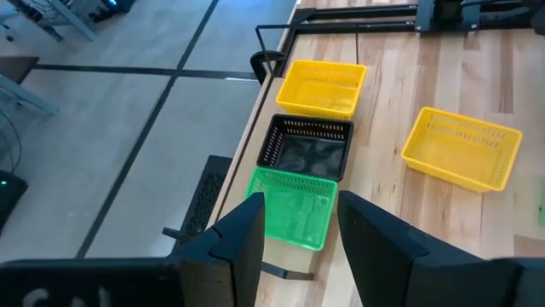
Q: Need the closer of the spot at pixel 518,83 and the spot at pixel 31,116 to the camera.
A: the spot at pixel 518,83
Q: Which is nearest the camera out of the spot at pixel 362,188 and the spot at pixel 2,180?
A: the spot at pixel 362,188
Q: What distance is the spot at pixel 195,49 from the camera at? In meters, please.
A: 2.29 meters
